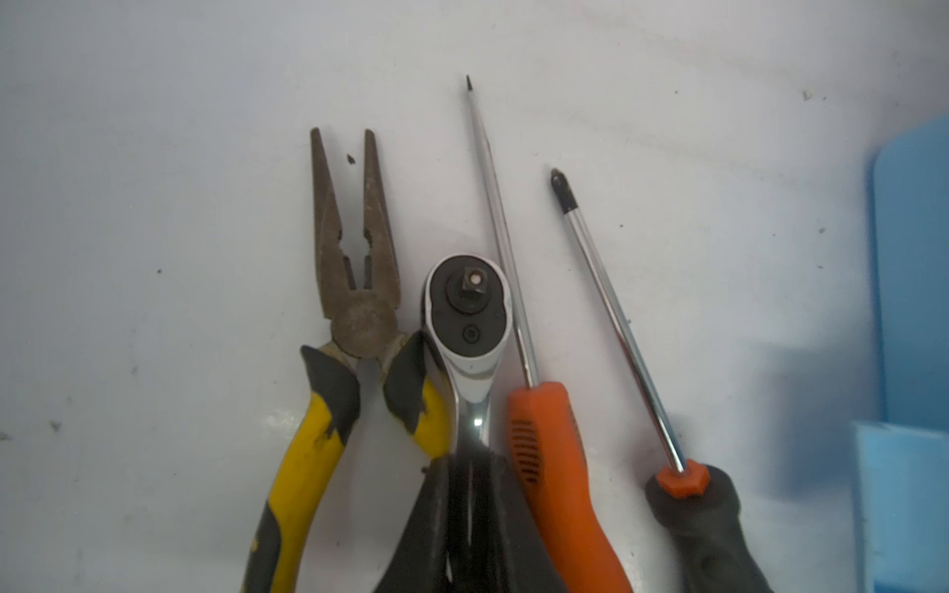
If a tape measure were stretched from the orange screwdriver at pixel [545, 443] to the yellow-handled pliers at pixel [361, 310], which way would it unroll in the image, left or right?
left
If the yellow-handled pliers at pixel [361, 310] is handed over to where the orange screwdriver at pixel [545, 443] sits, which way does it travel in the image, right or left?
right
